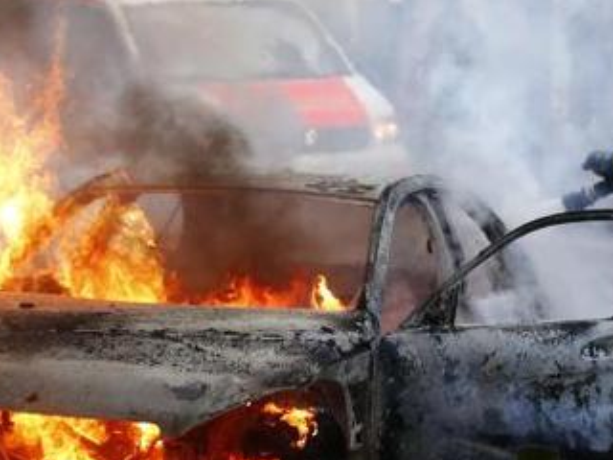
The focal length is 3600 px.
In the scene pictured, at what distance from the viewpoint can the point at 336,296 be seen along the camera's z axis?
46.5 ft

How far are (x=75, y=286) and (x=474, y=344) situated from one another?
2384 millimetres

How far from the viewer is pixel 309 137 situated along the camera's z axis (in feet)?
85.8

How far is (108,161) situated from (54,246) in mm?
3290

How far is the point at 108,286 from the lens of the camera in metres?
14.7

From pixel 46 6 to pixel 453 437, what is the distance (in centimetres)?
1162

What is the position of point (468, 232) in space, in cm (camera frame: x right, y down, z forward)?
(67, 1, 1485)

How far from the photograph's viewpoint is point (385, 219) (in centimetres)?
1349

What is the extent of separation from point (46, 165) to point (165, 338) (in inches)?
233

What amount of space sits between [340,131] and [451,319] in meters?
13.7

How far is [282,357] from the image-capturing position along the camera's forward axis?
1179cm

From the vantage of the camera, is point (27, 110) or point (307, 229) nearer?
point (307, 229)

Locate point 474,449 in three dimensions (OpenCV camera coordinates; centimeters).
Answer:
(59, 77, 1272)

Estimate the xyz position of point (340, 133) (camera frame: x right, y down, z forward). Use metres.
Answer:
(0.25, -0.71, 26.54)

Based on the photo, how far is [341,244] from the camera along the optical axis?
1430 cm

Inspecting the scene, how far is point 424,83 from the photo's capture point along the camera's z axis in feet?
96.0

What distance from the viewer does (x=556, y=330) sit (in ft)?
43.7

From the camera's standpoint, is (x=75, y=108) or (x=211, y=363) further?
(x=75, y=108)

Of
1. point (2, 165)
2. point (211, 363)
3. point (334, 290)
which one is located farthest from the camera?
point (2, 165)

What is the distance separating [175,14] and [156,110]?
7.19 m

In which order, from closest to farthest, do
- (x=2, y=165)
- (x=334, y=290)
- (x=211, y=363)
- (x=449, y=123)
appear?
(x=211, y=363), (x=334, y=290), (x=2, y=165), (x=449, y=123)

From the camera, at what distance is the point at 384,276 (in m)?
13.0
